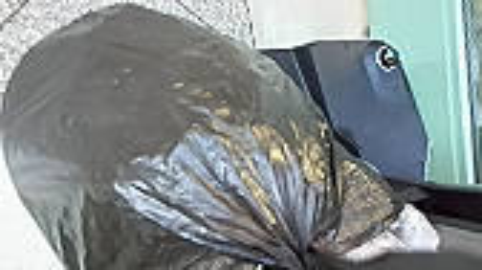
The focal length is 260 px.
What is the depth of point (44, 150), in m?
0.176
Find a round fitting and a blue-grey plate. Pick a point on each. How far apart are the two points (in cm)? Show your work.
Round fitting: pixel (388, 58), depth: about 58.8 cm
Blue-grey plate: pixel (368, 119), depth: about 55.1 cm
Difference in the image plane: about 15.3 cm
Depth difference = 58.8 - 55.1 = 3.7 cm
Total distance = sqrt(difference in the image plane^2 + depth difference^2) = sqrt(15.3^2 + 3.7^2) = 15.7 cm
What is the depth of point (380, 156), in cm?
54.1
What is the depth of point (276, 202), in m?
0.118
